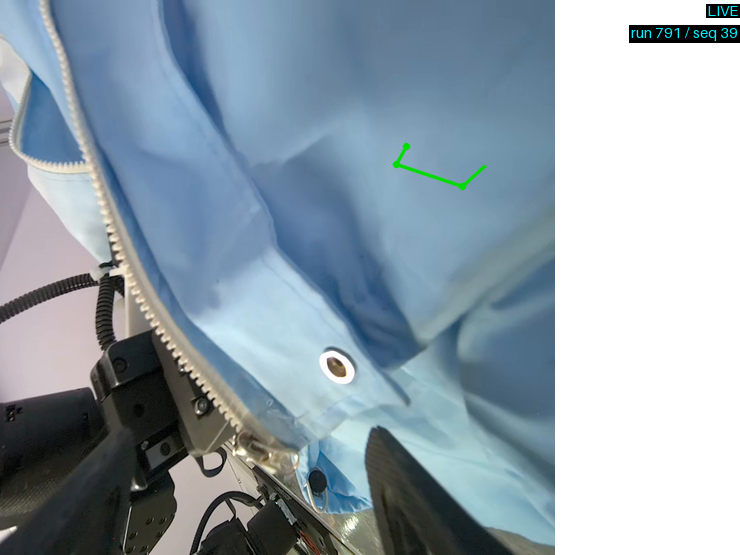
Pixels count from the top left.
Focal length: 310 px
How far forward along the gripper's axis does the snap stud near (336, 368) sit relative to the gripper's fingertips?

Approximately 1.5 cm.

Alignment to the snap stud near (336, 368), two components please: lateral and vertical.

3.0 cm right, 1.4 cm up.

